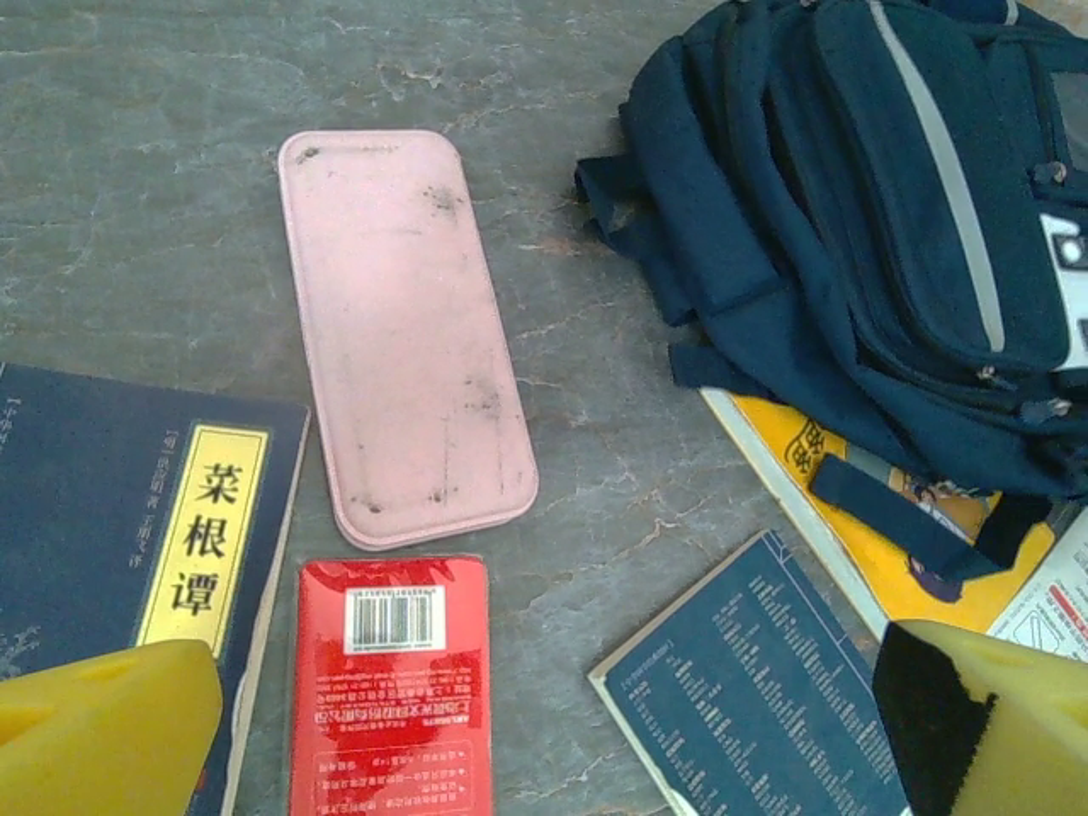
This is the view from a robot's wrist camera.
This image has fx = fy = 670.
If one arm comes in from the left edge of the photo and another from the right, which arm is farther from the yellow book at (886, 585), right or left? Left.
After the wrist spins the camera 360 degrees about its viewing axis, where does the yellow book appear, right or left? Right.
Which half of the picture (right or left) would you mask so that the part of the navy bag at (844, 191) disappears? Right.
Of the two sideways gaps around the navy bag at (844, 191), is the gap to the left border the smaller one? No.
